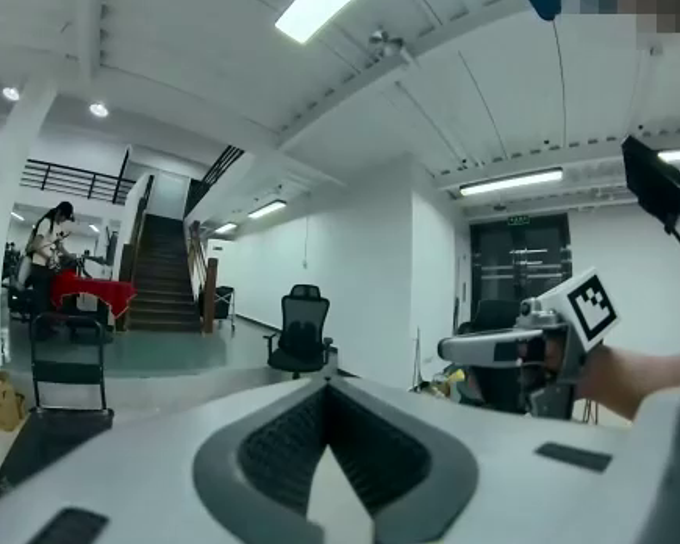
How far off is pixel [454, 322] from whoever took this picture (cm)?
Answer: approx. 364.4 centimeters
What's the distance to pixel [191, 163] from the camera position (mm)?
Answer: approx. 7411 millimeters
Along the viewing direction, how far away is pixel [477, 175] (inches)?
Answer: approx. 108.1 inches
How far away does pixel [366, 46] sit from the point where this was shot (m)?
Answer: approx. 1.277 meters
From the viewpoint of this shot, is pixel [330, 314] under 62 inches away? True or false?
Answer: false
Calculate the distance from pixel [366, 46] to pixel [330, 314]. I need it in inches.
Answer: approx. 119.6 inches
